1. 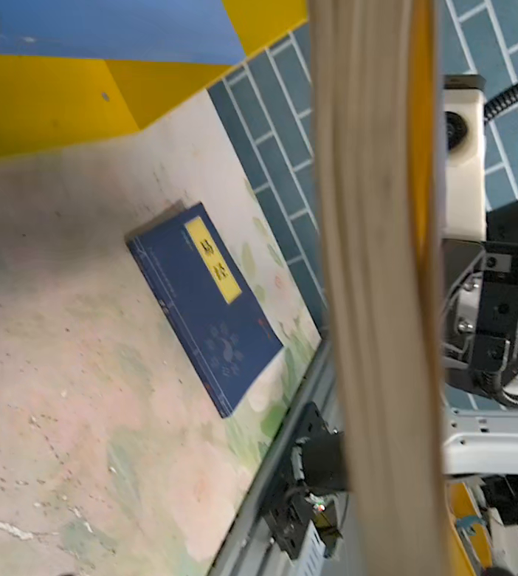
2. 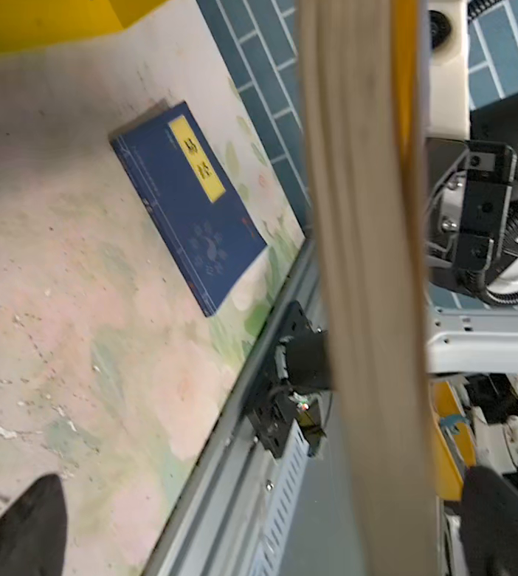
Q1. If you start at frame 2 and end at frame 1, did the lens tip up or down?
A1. Up.

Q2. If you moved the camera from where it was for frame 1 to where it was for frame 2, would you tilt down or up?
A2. Down.

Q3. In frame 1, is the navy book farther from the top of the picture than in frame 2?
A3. Yes.

